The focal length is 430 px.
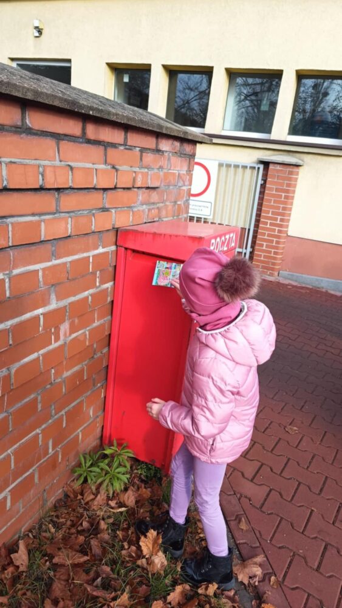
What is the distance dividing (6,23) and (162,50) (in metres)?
4.19

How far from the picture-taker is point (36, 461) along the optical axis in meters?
2.12

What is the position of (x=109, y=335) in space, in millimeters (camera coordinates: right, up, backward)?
(-371, -191, -2570)

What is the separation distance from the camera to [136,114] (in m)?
2.27

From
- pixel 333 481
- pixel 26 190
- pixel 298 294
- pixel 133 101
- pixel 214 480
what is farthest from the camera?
pixel 133 101

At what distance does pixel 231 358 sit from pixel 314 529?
1.45 metres

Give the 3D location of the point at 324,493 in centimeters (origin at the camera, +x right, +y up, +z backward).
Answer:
(98, -121, -275)

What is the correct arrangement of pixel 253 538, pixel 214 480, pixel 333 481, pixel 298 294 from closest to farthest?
1. pixel 214 480
2. pixel 253 538
3. pixel 333 481
4. pixel 298 294

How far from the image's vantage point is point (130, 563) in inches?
82.5

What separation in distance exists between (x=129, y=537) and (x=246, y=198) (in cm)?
702

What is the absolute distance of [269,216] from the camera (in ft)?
26.0

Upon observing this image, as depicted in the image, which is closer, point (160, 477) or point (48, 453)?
point (48, 453)

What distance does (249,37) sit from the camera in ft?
24.6

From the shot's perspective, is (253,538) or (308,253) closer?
(253,538)

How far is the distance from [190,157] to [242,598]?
2.61 m

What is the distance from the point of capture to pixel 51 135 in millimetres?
1700

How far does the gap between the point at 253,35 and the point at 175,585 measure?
8208 millimetres

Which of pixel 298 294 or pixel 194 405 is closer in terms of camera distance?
pixel 194 405

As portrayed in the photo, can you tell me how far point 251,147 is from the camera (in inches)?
313

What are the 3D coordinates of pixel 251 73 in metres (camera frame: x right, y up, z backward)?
(1.51, 4.32, -8.05)

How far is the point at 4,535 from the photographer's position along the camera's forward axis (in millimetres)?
1995

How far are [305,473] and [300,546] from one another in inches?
25.0

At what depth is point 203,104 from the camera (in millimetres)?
8781
